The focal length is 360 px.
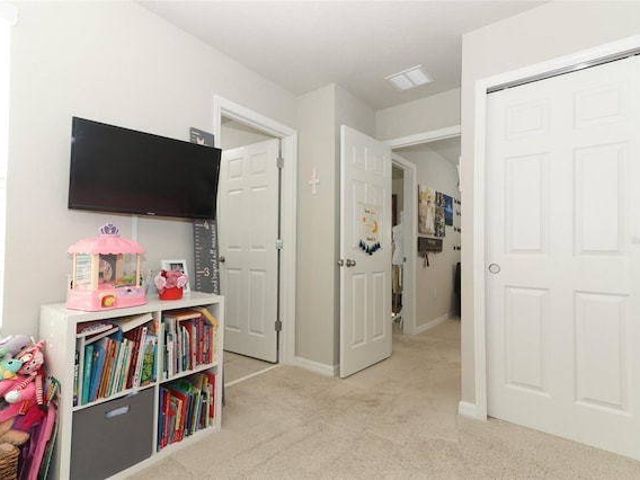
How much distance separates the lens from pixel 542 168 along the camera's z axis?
2.17 metres

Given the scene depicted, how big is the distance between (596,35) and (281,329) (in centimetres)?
300

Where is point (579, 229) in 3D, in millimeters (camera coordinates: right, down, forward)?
(1472, -61, 2057)

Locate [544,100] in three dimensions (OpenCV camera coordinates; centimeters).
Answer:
(135, -84, 217)

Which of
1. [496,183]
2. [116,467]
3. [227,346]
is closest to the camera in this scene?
[116,467]

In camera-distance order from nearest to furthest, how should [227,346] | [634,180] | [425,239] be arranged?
[634,180] → [227,346] → [425,239]

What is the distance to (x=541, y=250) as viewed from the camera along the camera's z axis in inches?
85.3

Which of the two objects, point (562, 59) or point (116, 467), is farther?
point (562, 59)

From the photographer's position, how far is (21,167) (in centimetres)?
166

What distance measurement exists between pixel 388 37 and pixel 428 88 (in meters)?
0.91

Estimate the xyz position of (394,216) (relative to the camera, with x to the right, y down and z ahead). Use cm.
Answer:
(112, -35, 537)

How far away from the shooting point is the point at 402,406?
7.98ft

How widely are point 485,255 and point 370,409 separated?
126cm

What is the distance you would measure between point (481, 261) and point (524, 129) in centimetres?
86

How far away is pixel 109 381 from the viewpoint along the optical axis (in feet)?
5.31

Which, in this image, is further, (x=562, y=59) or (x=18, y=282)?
(x=562, y=59)

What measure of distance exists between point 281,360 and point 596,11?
328cm

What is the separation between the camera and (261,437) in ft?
6.53

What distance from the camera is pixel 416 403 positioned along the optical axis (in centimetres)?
247

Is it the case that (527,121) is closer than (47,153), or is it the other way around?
(47,153)

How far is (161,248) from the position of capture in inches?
87.7

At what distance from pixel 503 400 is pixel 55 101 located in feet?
10.0

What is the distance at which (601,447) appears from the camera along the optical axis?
6.43ft
